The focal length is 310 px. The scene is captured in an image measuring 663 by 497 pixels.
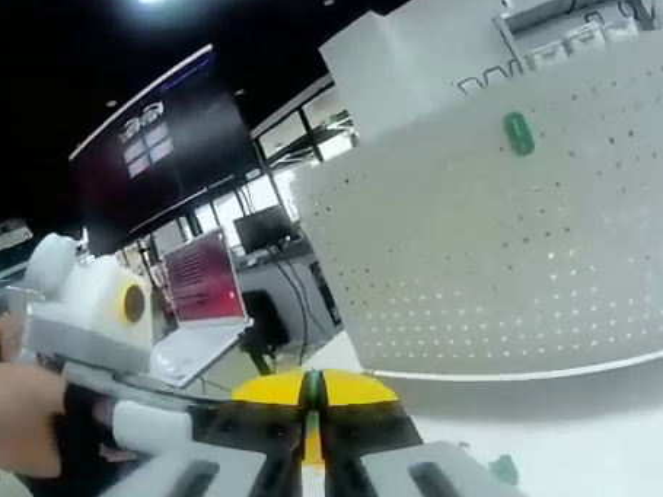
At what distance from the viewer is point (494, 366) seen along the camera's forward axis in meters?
0.37

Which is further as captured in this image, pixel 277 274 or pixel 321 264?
pixel 277 274

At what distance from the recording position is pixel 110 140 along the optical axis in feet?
2.11

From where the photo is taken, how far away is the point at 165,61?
2.10 meters

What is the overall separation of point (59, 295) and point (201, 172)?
0.57m

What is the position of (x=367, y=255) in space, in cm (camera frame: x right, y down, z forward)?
(5.2, 1.1, 44.1)

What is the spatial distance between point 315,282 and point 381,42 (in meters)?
2.30

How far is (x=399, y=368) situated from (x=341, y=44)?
10.121 ft

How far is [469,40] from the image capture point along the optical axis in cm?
205.7

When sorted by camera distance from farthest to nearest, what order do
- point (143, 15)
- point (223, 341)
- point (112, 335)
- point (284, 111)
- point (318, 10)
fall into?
point (284, 111)
point (318, 10)
point (143, 15)
point (223, 341)
point (112, 335)

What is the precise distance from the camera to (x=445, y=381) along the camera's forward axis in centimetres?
43.2

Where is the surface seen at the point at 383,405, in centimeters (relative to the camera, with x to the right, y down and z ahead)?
(1.6, 4.7, 8.2)

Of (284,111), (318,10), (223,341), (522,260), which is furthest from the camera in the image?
(284,111)

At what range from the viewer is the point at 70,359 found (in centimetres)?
10.2

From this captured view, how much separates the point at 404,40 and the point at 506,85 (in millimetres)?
2864

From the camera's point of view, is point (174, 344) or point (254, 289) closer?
point (174, 344)

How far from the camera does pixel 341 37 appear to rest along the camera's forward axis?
8.456 feet

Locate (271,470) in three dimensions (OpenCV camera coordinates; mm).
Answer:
(-11, 47, 52)

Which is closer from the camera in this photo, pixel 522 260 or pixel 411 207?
pixel 522 260

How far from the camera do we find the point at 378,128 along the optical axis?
2.78 meters

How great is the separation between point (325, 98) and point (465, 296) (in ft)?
13.12

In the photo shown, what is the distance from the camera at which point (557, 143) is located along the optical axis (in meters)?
0.24

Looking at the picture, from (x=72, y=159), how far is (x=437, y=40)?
2876mm
